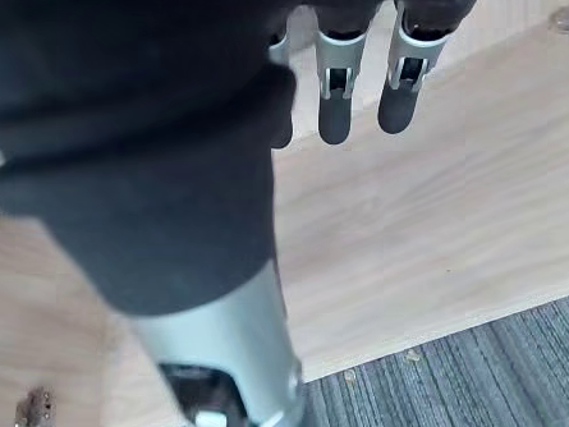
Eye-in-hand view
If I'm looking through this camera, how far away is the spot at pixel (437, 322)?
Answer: Around 17.2 inches
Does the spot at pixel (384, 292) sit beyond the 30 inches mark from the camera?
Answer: No
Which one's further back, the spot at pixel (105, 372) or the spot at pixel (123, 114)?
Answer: The spot at pixel (105, 372)
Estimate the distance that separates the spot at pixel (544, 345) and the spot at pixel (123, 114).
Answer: Around 20.8 inches
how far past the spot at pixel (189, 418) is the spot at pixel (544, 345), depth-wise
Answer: Around 14.7 inches
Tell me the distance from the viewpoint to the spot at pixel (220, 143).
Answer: Around 1.8 inches
